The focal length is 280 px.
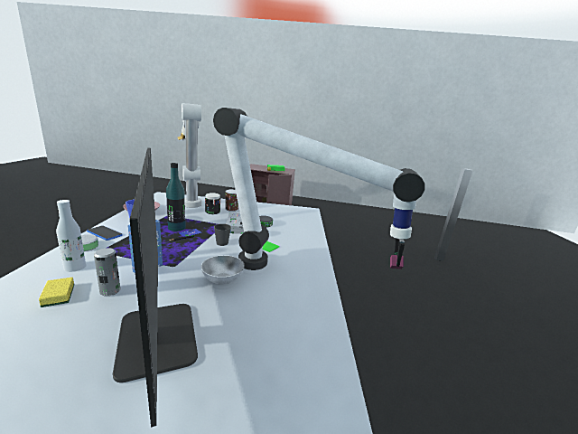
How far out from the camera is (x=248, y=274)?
39.53 inches

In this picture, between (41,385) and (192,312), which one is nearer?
(41,385)

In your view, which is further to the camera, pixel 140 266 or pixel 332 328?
pixel 332 328

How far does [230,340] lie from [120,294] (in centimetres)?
38.3

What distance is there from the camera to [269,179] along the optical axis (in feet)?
9.24

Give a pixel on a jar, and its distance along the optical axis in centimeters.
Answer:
(212, 203), 149.7 centimeters

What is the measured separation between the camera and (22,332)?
2.201 ft

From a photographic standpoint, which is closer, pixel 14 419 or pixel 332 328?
pixel 14 419

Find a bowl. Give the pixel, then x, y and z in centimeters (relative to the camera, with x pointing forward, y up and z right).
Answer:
(222, 268), at (99.9, -18.5, -23.6)

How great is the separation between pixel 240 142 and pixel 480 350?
1.96m

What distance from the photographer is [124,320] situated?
72.5cm

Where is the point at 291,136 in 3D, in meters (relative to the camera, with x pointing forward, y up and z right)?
(0.871, 0.248, 0.007)

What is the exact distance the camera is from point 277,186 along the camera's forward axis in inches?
113.73

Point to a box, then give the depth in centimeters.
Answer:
(235, 223), 133.4 centimeters

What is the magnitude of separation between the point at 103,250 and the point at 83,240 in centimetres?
33.8

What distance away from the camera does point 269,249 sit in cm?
119.5

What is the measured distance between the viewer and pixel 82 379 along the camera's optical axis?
1.889 ft

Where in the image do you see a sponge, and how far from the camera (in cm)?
(57, 292), 77.3 cm

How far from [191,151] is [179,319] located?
38.56 inches

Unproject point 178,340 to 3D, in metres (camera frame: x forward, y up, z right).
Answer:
(0.682, -0.299, -0.269)

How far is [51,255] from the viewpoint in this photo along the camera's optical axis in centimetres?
99.4
